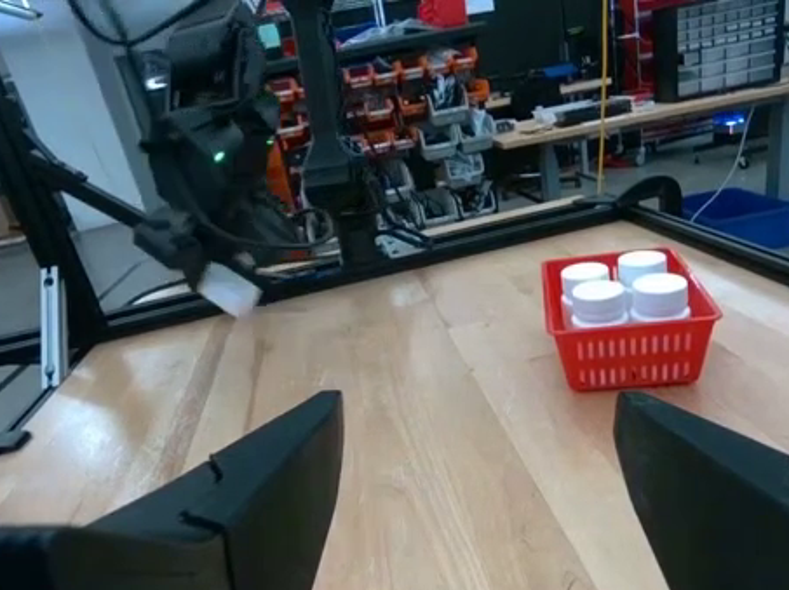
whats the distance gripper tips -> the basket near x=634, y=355 31.6 cm
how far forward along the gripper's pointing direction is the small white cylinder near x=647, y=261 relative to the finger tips 32.2 cm
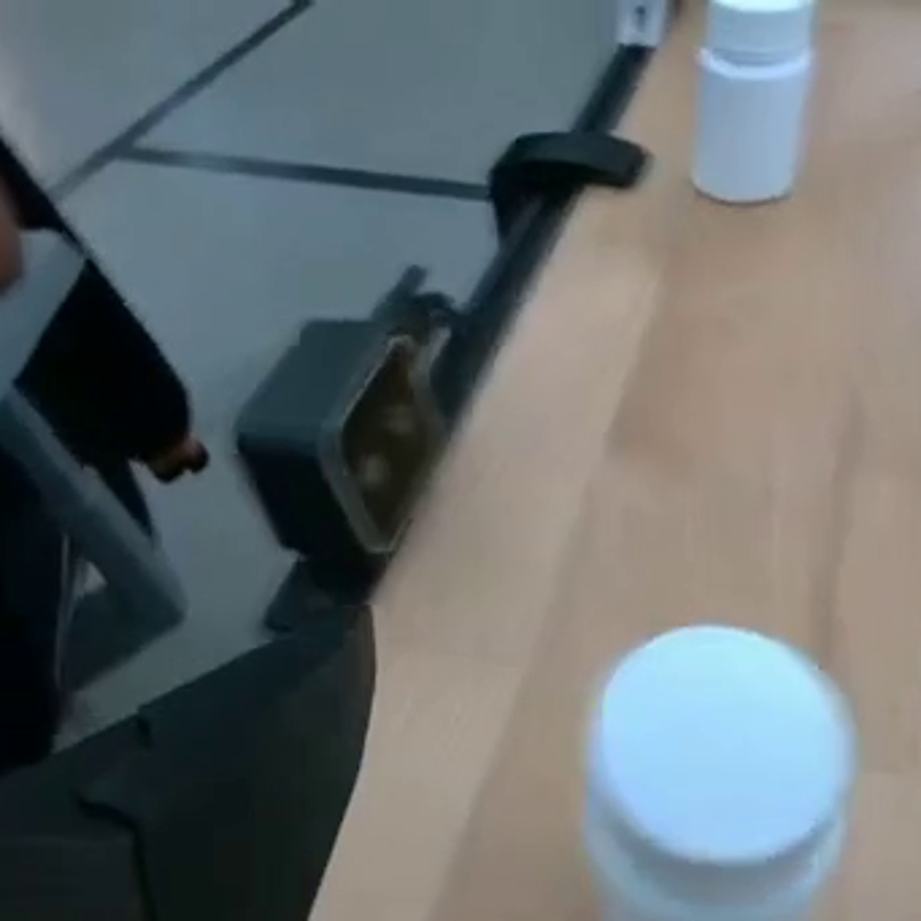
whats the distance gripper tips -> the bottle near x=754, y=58 25.7 cm
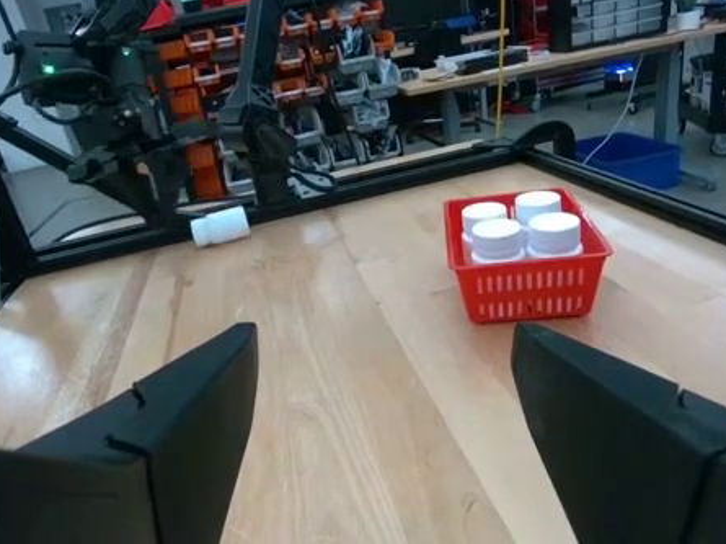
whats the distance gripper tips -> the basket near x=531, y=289 31.6 cm
